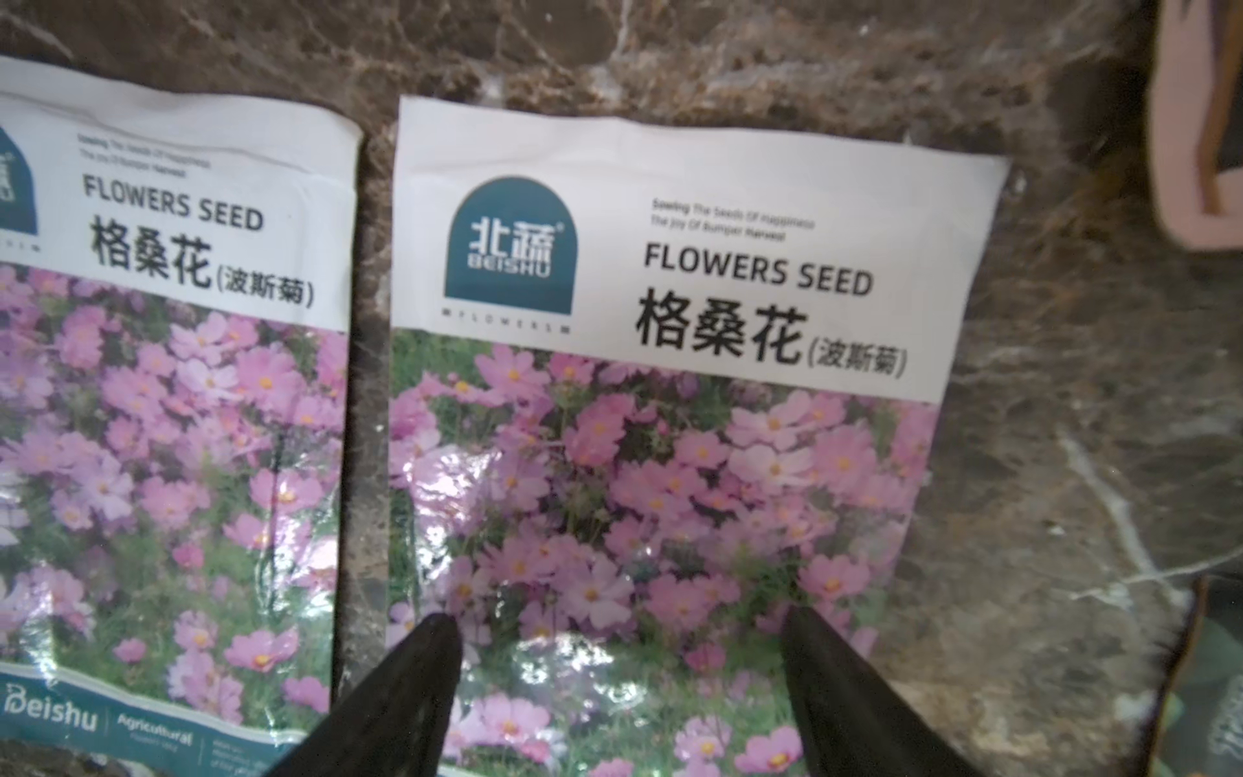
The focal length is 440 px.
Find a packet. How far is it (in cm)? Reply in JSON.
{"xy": [680, 311], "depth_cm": 8.7}
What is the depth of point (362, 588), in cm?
11.4
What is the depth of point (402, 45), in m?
0.090
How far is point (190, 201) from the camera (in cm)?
9.4
